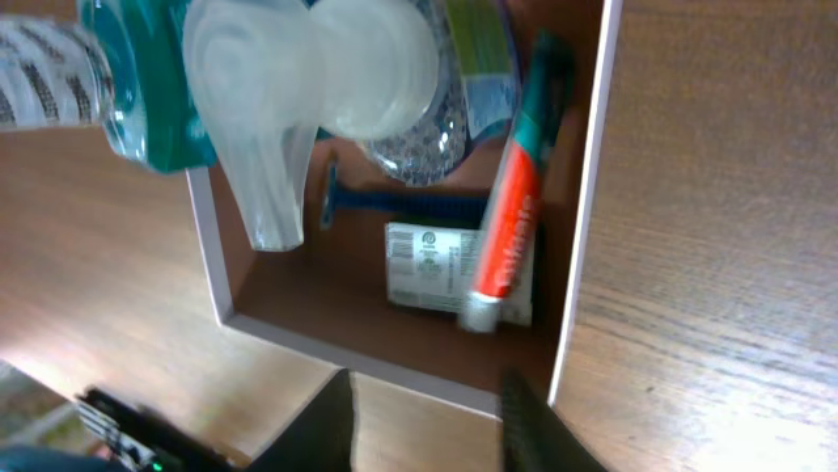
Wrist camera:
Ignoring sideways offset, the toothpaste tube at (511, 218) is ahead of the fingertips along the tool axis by 11.5 centimeters.
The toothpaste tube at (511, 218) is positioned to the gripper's right.
